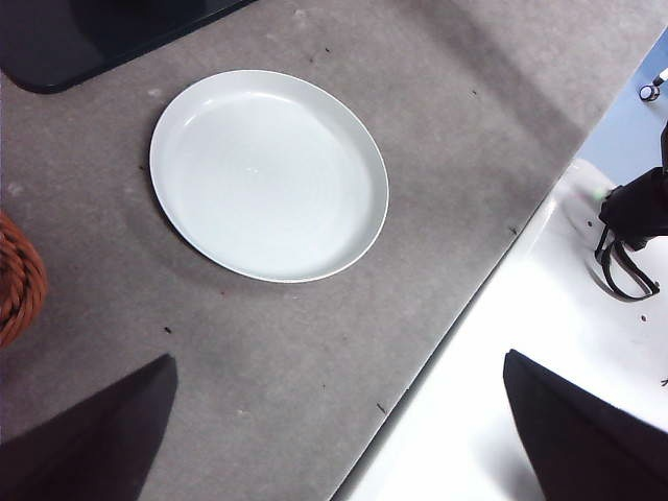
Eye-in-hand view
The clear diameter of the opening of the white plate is 0.175 m.
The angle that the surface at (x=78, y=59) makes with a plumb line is 89 deg.
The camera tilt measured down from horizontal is 60 deg.
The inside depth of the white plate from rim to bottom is 0.013 m.
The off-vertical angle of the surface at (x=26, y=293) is 66 deg.
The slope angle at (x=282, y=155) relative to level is 1 deg.
